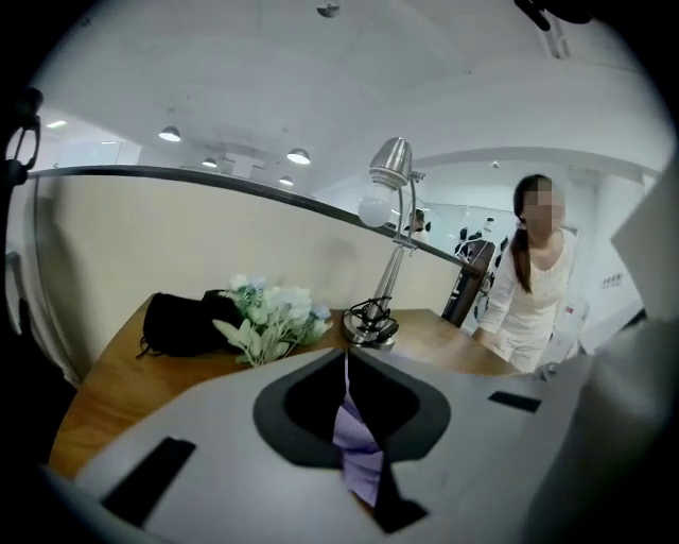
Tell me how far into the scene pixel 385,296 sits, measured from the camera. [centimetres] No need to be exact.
It's roughly 36 cm from the lens.
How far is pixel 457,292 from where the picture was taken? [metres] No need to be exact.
Somewhere near 1.05 m.
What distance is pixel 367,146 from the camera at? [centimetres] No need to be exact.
The camera is 267 cm from pixel 367,146.
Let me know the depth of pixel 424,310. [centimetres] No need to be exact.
Somewhere near 68 cm.
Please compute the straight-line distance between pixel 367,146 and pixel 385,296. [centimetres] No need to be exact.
They're about 344 cm apart.
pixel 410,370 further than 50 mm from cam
Yes
